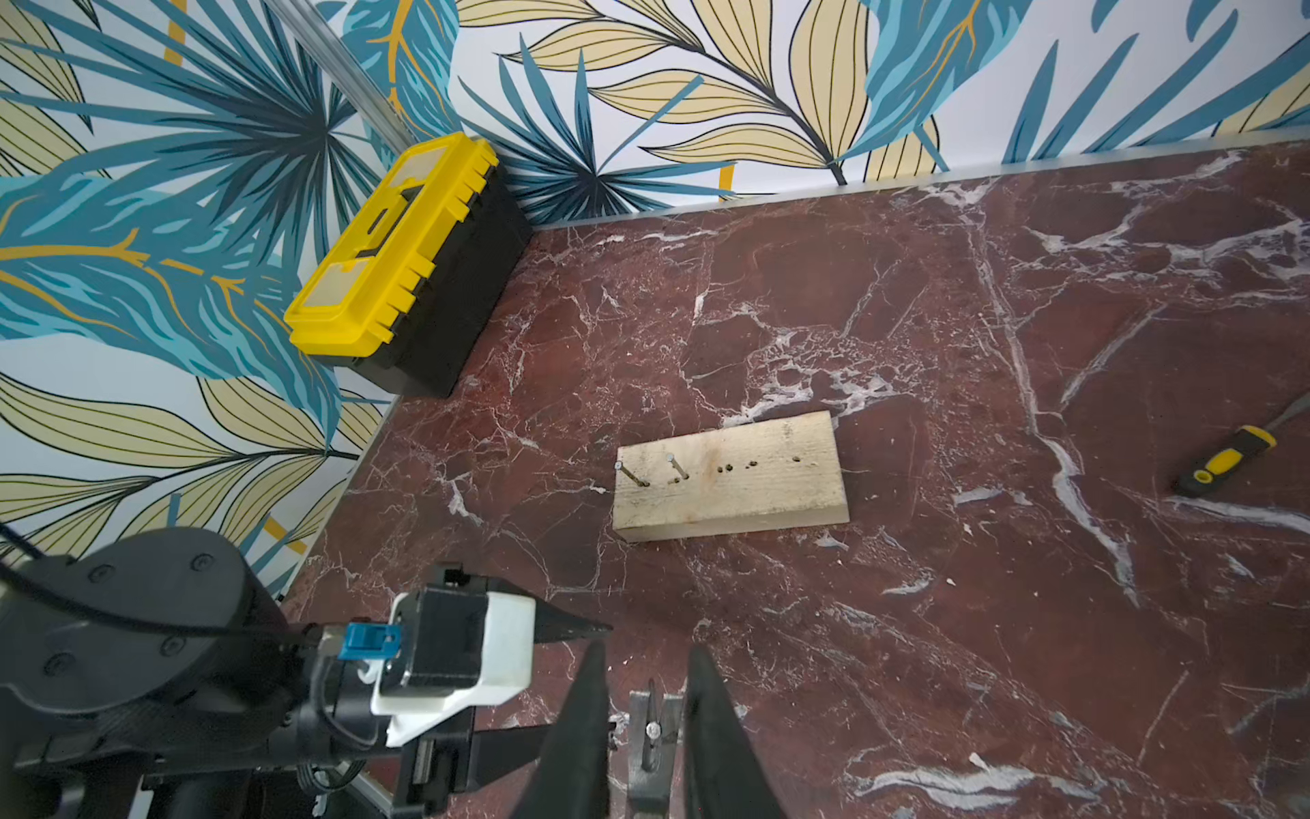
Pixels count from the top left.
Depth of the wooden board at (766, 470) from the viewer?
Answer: 392 millimetres.
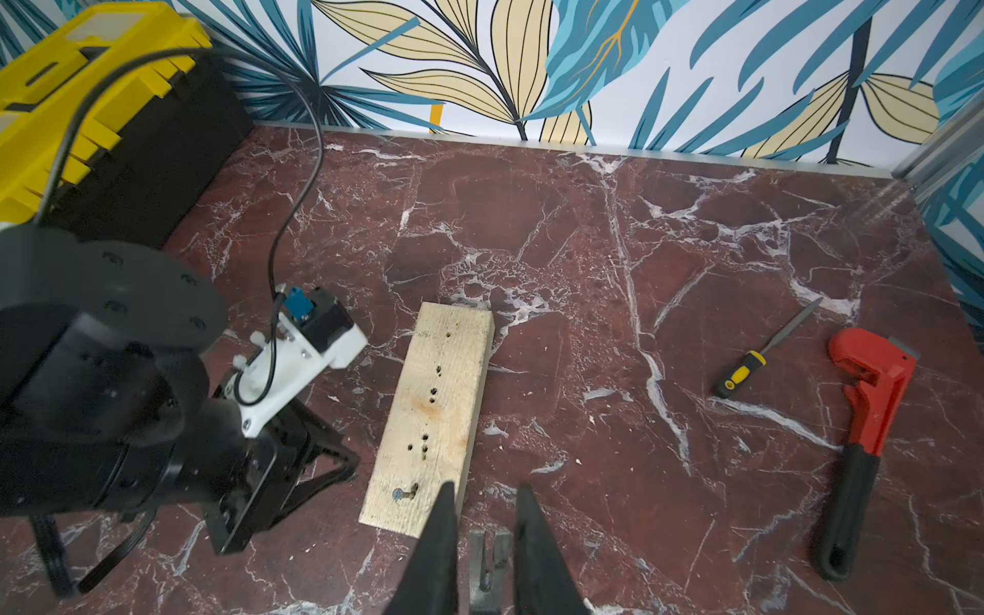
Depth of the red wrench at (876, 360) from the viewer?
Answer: 328 millimetres.
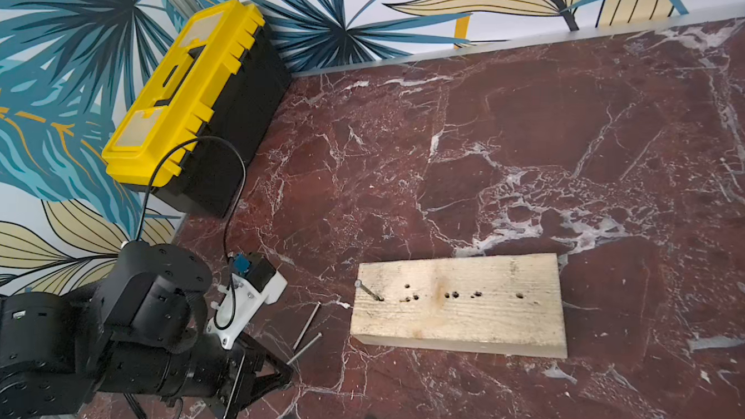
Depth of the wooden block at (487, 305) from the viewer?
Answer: 354 millimetres.
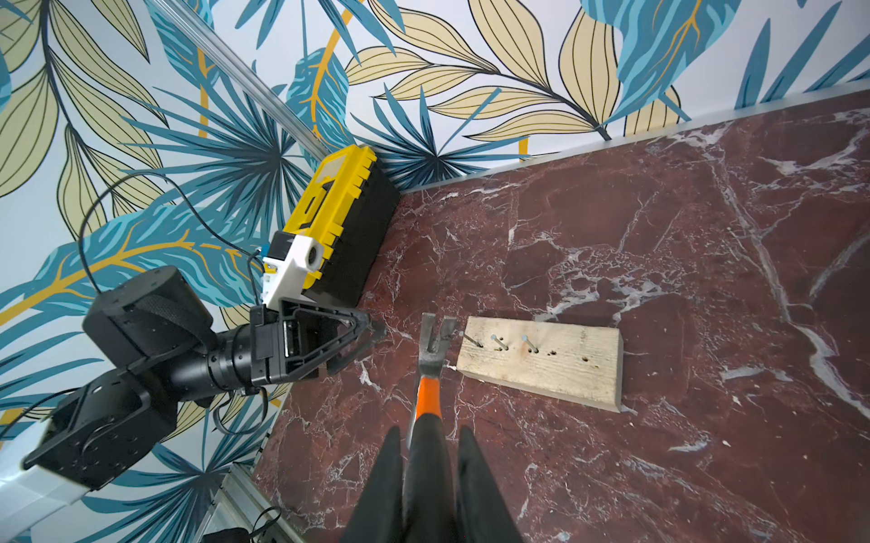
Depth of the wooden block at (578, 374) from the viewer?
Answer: 353 millimetres.
